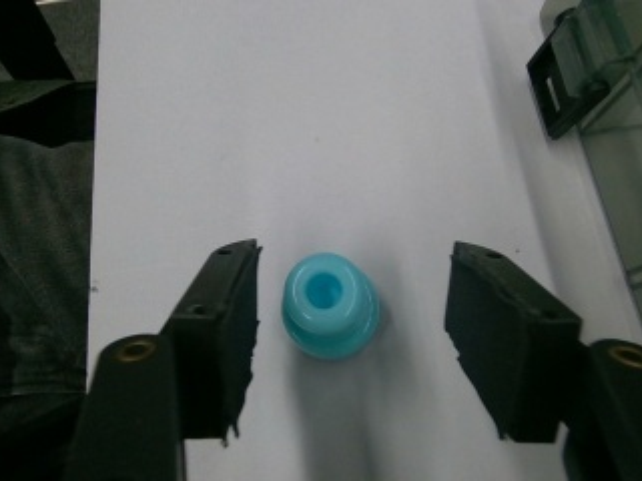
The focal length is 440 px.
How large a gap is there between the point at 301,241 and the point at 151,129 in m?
0.069

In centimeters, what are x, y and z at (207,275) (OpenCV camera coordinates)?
(-2.1, 0.6, 8.0)

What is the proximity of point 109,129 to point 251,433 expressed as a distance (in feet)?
0.375

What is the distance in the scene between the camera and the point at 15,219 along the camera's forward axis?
241 mm

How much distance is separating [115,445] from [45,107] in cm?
38.7

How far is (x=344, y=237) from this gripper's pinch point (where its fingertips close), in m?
0.025

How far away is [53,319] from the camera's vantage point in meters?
0.231

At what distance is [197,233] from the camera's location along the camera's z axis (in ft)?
0.458

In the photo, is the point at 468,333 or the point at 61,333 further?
the point at 61,333

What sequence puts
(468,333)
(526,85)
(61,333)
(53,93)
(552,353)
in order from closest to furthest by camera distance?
(552,353), (468,333), (526,85), (61,333), (53,93)

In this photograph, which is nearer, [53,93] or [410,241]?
[410,241]

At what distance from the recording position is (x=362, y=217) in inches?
5.41

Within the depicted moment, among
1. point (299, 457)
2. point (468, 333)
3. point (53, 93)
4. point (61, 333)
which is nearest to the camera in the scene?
point (468, 333)

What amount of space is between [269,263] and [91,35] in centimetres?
114.1

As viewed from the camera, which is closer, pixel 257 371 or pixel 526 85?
pixel 257 371

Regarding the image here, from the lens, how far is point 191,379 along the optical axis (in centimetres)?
6.7

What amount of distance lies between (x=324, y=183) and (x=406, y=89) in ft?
0.146

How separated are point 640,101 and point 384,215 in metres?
0.070

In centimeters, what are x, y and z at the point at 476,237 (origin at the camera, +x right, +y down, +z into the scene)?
(4.7, -0.1, 13.3)

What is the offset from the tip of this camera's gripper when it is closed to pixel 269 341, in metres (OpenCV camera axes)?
(-0.021, 0.023, 0.016)

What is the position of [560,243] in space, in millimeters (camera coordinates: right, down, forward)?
(71, 1, 131)

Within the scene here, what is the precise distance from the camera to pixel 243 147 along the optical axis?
14.8 centimetres

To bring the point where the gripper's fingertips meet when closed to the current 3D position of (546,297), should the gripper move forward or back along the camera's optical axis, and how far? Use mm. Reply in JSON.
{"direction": "back", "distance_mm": 40}

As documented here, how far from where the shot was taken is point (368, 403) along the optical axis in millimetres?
121

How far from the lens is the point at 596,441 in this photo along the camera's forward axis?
6.1 centimetres

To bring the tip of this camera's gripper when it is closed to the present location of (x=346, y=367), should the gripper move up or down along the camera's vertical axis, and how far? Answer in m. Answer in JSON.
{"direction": "down", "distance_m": 0.030}

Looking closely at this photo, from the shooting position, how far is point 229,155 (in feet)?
0.483
